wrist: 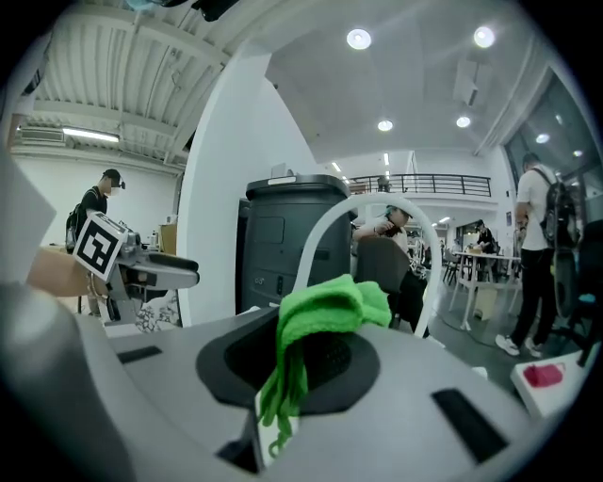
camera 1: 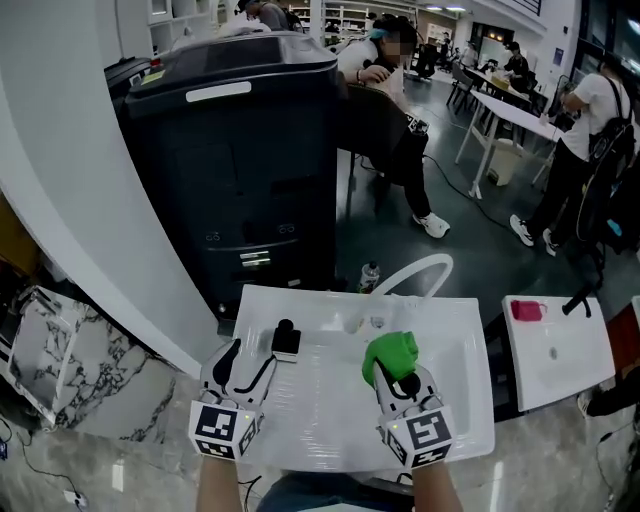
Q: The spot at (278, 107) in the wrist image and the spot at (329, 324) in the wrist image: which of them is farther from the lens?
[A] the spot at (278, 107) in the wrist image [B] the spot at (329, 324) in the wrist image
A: A
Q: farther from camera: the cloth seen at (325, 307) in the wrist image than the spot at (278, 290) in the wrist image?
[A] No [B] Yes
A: A
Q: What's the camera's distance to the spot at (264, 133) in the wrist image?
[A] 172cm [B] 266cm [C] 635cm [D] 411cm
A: A
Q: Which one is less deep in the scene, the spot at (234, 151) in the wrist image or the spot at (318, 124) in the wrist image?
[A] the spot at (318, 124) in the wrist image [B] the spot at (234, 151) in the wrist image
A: B
